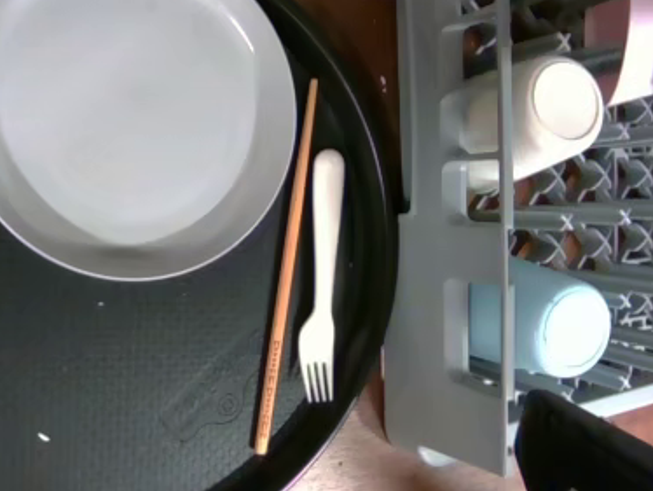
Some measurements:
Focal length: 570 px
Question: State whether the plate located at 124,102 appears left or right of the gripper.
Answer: Left.

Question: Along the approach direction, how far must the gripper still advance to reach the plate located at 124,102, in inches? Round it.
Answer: 10 inches.

